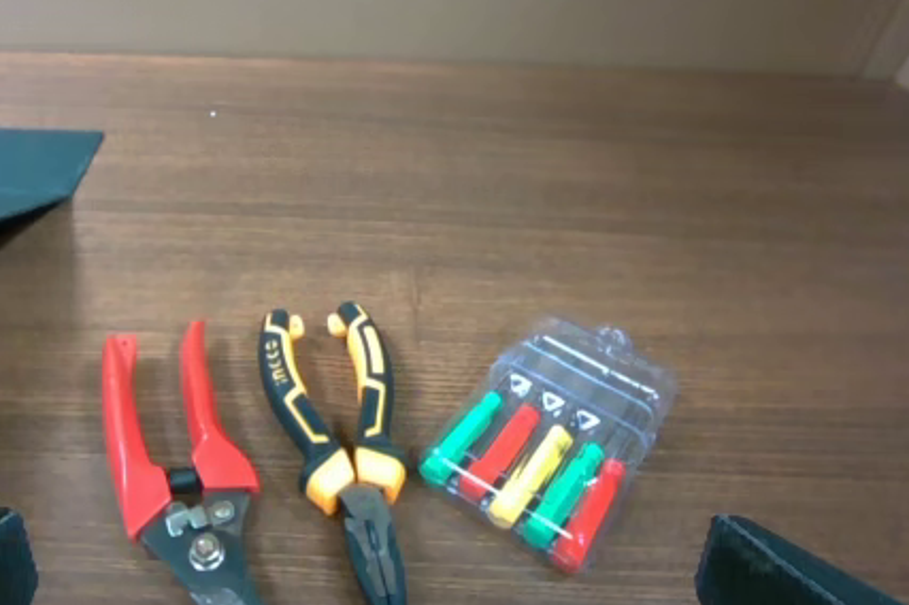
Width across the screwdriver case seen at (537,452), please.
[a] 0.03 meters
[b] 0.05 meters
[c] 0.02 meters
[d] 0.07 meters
d
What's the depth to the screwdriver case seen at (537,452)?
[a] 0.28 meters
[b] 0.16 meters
a
